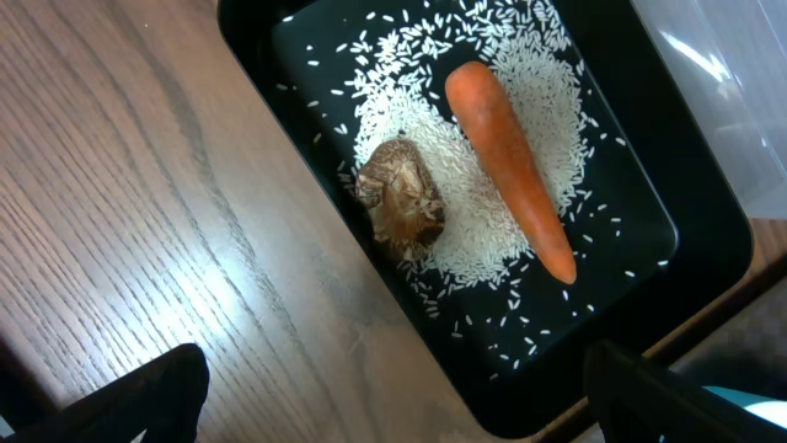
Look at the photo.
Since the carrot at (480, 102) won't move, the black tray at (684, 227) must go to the left in the image to meet it.
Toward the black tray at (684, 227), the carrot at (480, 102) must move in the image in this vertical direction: down.
